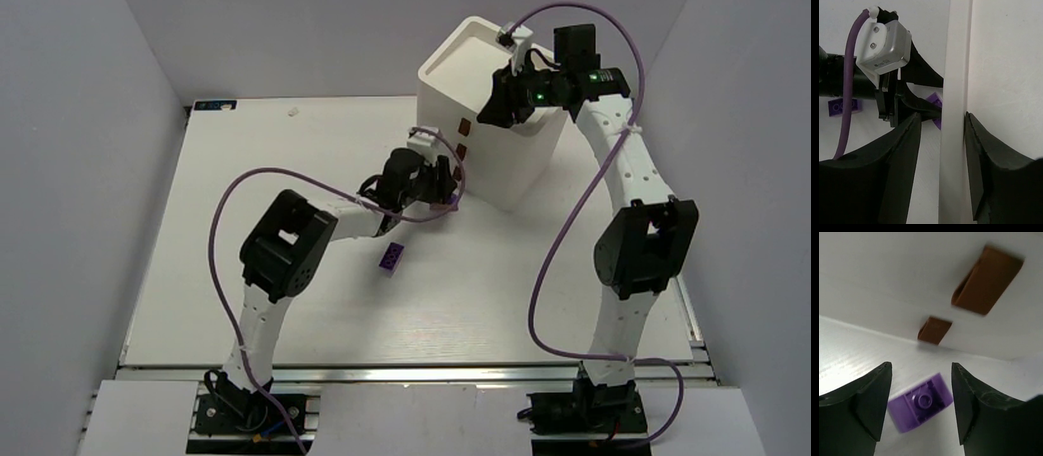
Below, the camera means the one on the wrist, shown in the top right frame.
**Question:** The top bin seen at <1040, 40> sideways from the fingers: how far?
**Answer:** 66 mm to the right

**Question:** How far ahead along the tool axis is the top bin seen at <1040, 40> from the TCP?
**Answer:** 39 mm

